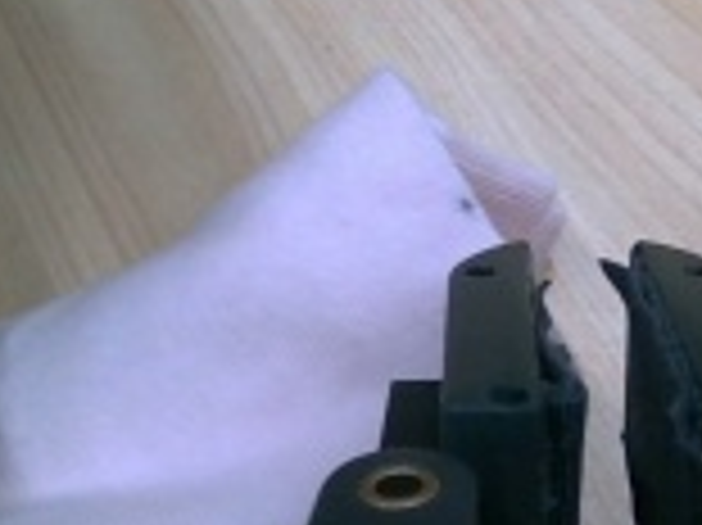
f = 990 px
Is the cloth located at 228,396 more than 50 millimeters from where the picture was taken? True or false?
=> true
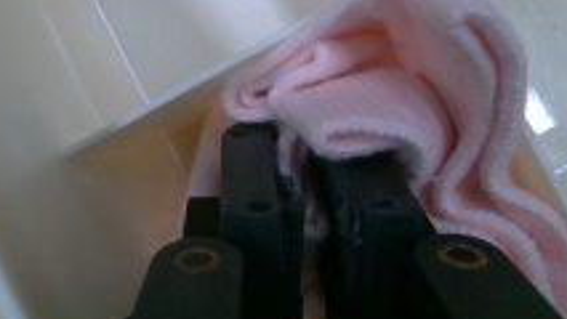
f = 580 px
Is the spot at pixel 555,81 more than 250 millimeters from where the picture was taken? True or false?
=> false
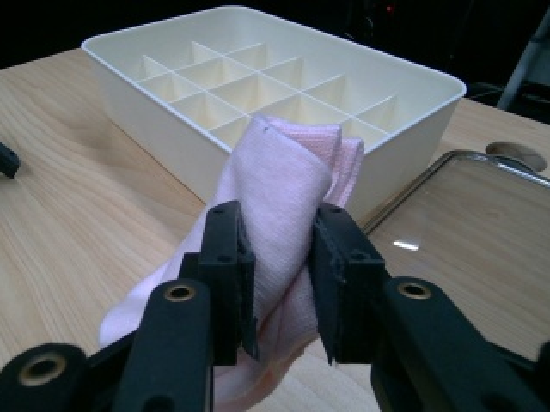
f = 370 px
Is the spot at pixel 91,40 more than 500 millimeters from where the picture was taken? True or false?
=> false
